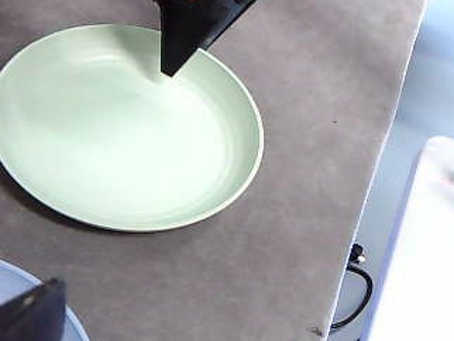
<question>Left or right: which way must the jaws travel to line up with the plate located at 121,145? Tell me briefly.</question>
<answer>Left, judging by the image.</answer>
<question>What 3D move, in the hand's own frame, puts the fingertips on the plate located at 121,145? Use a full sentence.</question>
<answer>The gripper should go 4.8 inches to the left, 3.3 inches down and 13.7 inches forward.</answer>
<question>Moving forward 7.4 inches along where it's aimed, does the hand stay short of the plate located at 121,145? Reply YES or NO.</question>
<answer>YES</answer>
